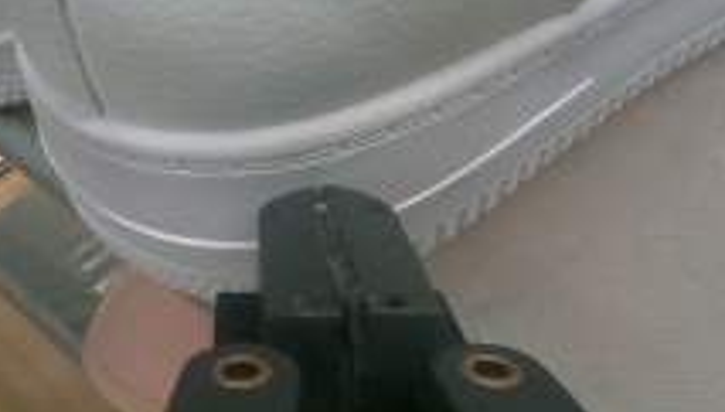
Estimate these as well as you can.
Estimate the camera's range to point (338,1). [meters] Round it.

~0.11m.

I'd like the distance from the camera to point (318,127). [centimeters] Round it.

~11cm.

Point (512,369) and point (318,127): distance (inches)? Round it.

~2in.

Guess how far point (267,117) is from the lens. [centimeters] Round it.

~12cm.

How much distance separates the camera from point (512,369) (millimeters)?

~73mm.

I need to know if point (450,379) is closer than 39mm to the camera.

No.

